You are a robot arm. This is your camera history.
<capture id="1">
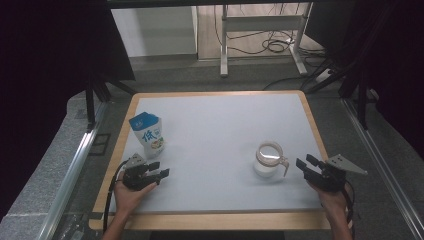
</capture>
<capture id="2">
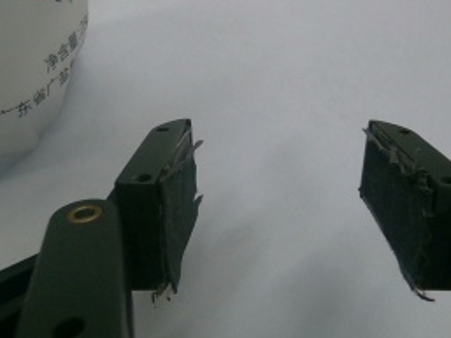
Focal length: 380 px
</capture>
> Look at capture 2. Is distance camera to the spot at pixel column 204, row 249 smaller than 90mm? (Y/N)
N
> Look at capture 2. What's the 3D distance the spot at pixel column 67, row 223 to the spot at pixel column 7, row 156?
69mm
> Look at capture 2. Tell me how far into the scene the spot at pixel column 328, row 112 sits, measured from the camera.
160mm
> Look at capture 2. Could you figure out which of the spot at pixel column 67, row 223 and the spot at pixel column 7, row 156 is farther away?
the spot at pixel column 7, row 156
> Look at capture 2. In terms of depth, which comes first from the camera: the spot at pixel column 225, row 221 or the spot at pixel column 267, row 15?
the spot at pixel column 225, row 221
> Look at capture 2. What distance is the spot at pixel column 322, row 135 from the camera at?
152mm
